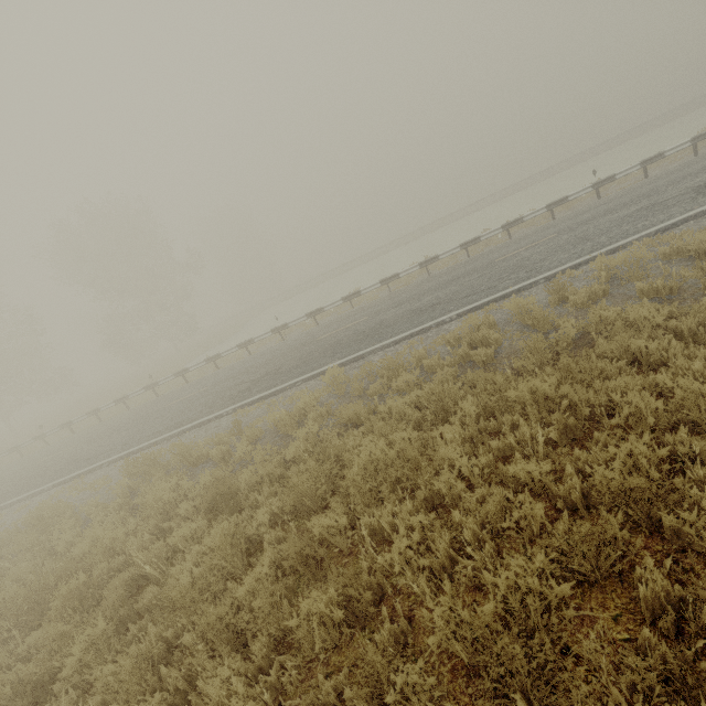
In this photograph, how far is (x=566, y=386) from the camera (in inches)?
176

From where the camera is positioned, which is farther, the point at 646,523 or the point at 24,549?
the point at 24,549

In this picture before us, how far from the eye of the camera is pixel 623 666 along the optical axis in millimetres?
2396

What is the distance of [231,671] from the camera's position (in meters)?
3.38

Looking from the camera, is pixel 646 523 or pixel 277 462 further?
pixel 277 462

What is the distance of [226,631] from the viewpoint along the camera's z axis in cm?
383

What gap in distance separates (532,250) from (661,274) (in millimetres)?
5305

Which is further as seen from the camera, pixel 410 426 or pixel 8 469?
pixel 8 469

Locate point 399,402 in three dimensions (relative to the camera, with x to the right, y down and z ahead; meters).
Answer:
(0.83, 0.87, 6.27)

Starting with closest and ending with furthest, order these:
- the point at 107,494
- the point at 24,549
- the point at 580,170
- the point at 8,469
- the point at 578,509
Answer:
the point at 578,509 → the point at 24,549 → the point at 107,494 → the point at 8,469 → the point at 580,170

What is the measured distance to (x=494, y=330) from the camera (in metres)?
7.75

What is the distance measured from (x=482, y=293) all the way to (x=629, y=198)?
773 cm

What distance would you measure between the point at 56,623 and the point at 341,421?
501cm

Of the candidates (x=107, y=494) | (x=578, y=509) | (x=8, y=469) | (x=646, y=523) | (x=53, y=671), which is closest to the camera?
(x=646, y=523)

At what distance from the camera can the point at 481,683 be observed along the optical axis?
8.55 ft

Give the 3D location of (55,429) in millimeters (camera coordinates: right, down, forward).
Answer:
(-17212, 4439, 20438)

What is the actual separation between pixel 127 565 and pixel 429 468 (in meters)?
5.62

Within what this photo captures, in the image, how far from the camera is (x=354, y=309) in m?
17.3

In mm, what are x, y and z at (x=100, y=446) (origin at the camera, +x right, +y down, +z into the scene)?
(-10019, 3705, 14031)

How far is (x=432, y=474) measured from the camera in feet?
14.6
